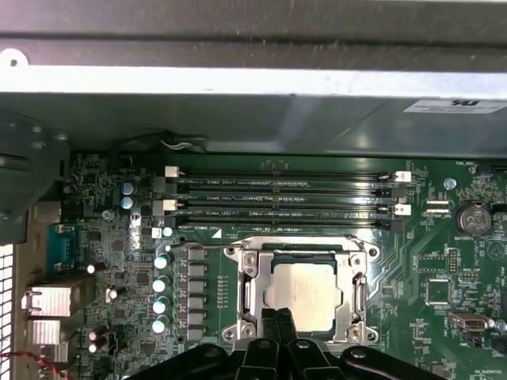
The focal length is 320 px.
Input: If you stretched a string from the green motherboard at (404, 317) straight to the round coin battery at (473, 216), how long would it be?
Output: 0.081 meters.
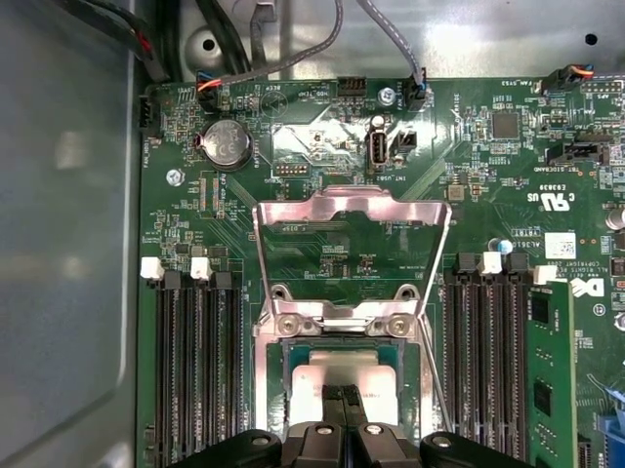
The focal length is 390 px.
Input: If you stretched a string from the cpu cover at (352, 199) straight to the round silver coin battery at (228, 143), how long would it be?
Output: 0.076 meters.
